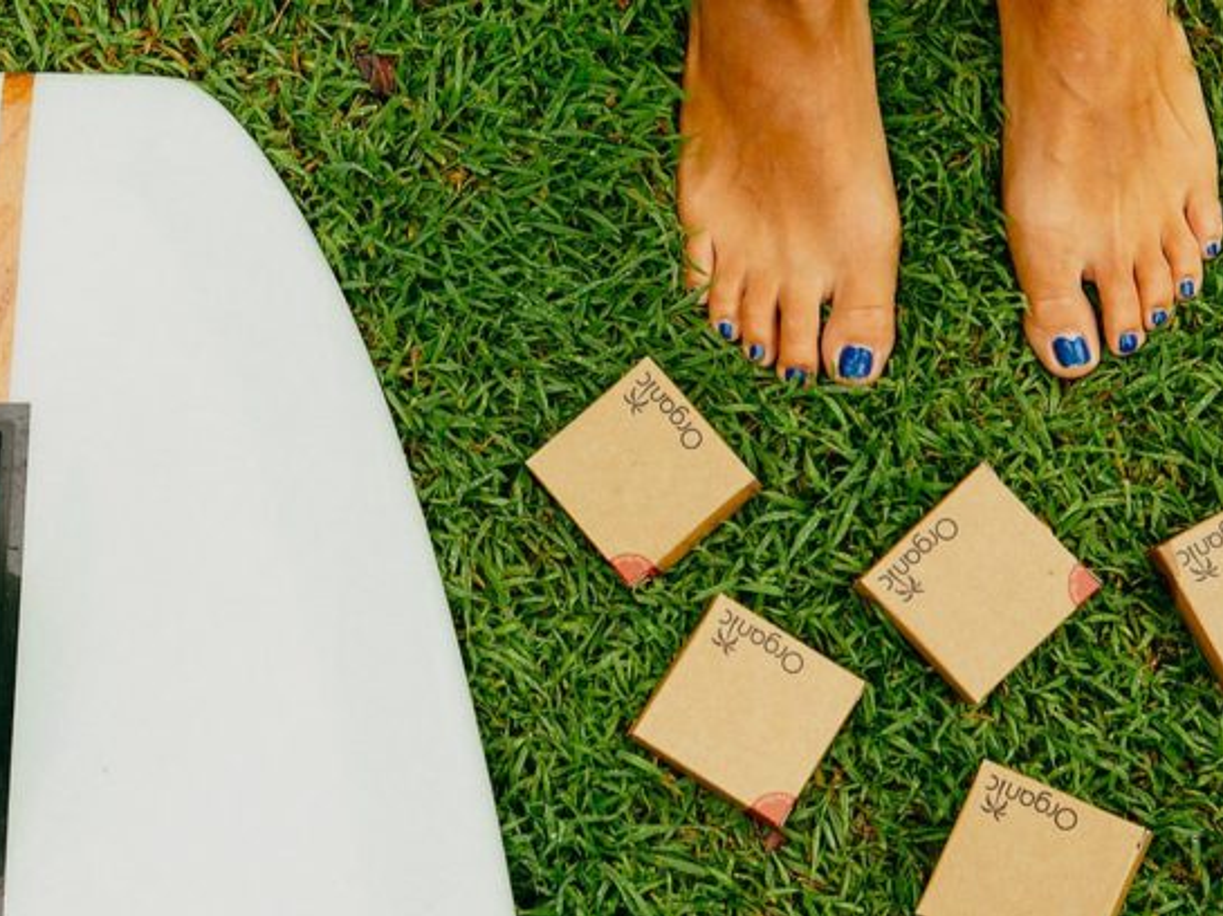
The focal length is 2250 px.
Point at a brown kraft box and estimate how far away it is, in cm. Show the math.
Pixel: (979, 582)
Opposite edges: (909, 640), (1049, 528)
Size in the image = sqrt((1049 - 909)^2 + (640 - 528)^2) = 179 px
True size ≈ 7.0 cm
Depth = focal length * true size / size in the image = 2250 * 7.0 / 179 = 88.0 cm
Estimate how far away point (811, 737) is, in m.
0.877
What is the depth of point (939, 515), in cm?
89.3
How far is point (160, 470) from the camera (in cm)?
67.7
